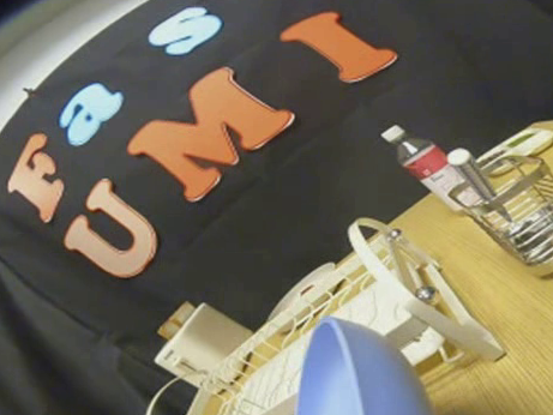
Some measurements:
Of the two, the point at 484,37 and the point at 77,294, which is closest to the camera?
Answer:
point at 484,37
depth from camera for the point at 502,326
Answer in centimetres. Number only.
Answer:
24.0
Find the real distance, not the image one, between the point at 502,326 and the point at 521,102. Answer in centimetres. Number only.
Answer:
75.4
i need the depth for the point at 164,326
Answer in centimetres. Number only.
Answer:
73.1
